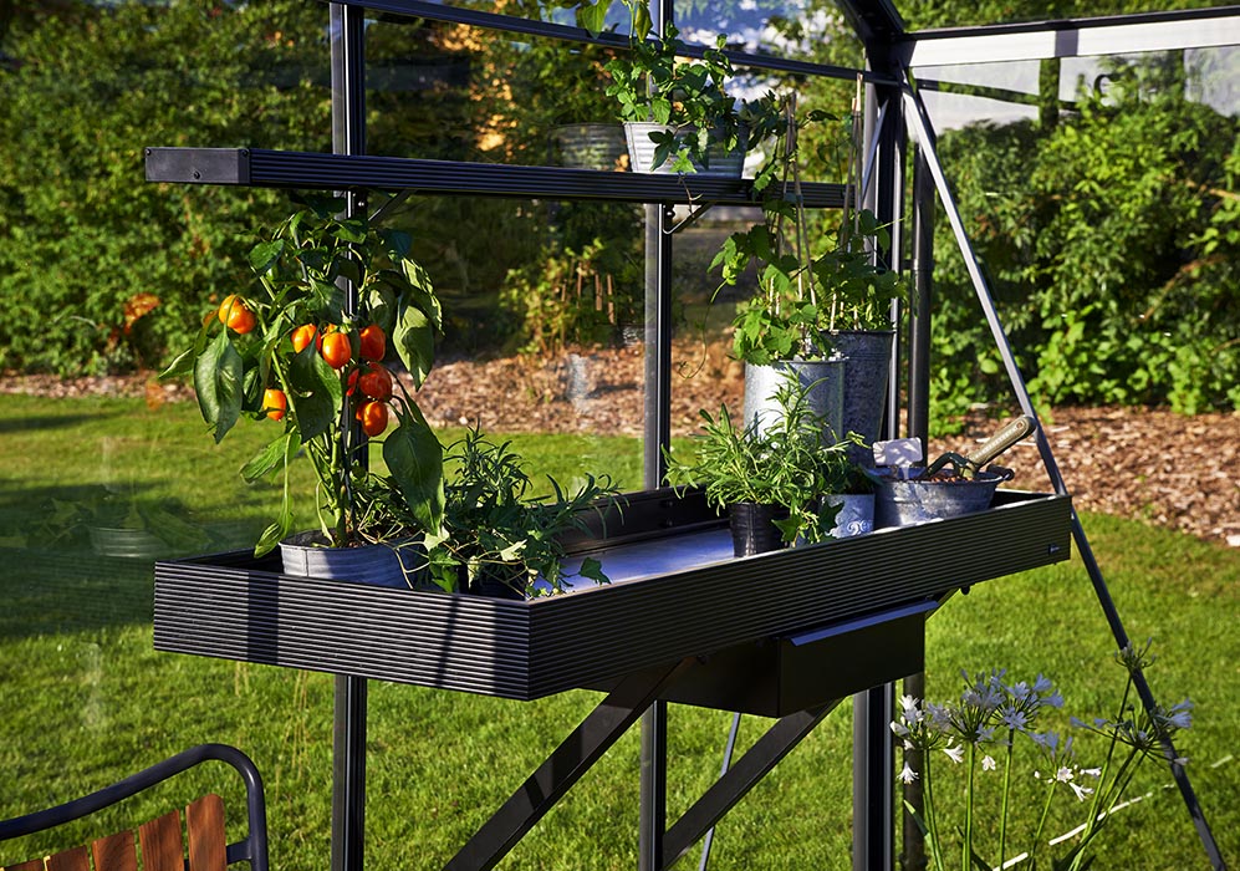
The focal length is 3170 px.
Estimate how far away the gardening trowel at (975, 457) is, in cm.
452.8
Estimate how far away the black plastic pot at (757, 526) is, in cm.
419.4
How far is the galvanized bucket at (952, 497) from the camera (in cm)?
440.0
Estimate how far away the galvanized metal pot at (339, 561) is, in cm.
382.0
